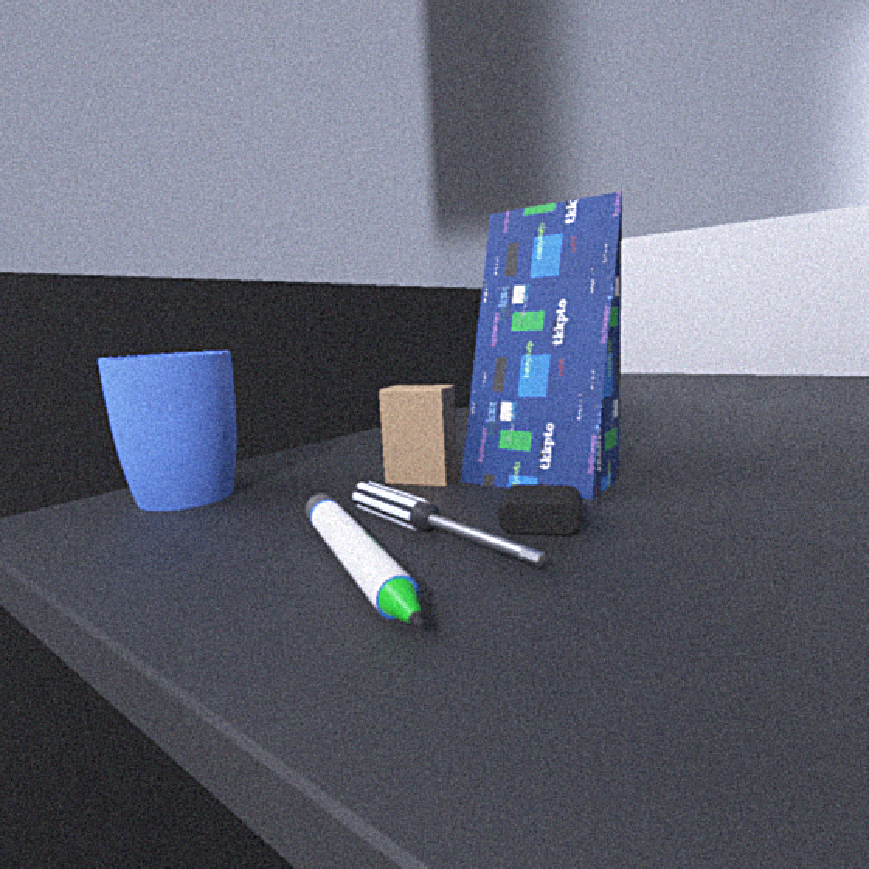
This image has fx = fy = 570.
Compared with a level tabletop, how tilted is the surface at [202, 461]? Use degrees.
82°
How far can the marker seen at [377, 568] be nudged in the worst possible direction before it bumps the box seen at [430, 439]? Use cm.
8 centimetres
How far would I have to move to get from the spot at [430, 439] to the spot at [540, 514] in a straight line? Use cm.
12 centimetres
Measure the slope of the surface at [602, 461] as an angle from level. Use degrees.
89°
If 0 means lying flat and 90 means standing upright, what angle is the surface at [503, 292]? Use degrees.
74°
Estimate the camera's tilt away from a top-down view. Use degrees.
79°
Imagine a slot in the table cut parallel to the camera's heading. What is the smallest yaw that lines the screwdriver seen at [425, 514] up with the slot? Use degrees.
39°
